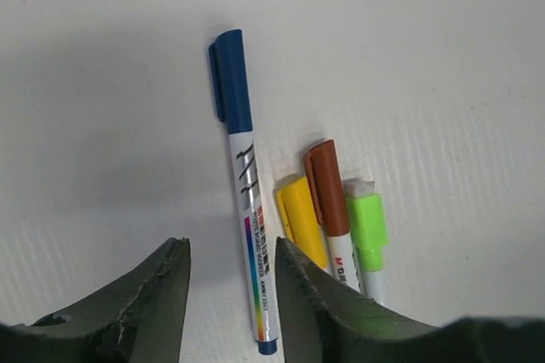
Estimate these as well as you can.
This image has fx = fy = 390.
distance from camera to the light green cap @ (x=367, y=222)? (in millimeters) 170 mm
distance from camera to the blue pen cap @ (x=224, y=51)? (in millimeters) 158 mm
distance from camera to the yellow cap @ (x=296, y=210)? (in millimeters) 169 mm
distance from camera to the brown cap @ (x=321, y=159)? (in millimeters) 166 mm
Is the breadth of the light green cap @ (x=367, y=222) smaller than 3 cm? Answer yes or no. Yes
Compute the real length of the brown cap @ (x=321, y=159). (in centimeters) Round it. 4 cm
